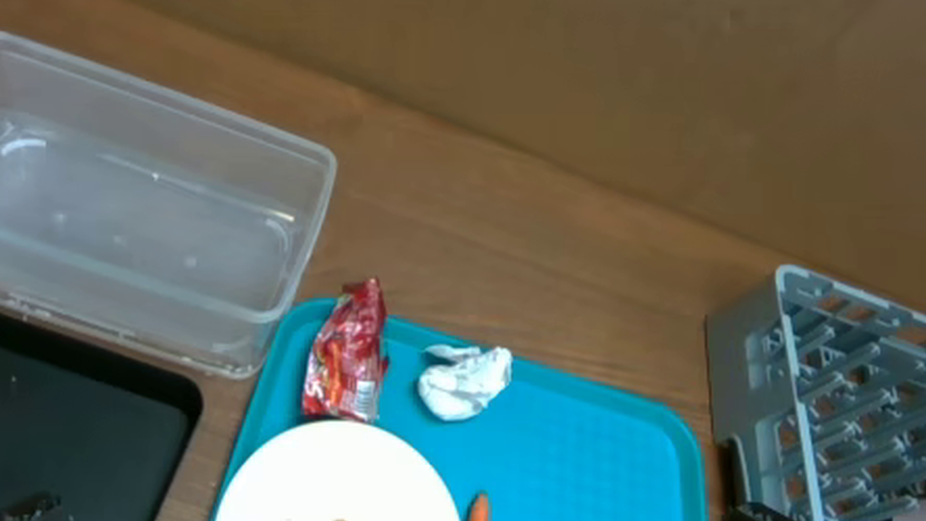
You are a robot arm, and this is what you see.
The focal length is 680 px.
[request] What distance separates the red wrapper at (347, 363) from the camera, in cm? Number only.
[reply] 57.0
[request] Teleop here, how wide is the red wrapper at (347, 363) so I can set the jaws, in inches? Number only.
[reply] 2.3
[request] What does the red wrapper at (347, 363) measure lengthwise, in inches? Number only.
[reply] 4.5
